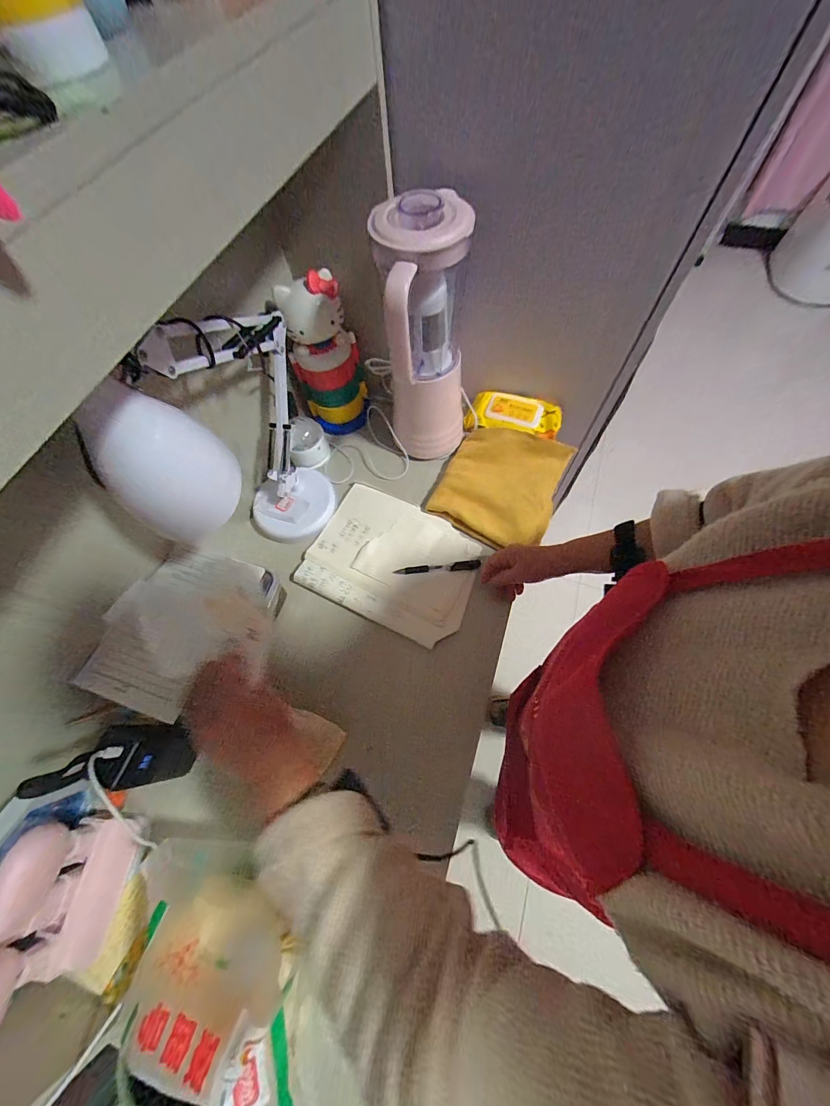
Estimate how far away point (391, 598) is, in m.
0.591
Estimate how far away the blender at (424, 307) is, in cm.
54.1
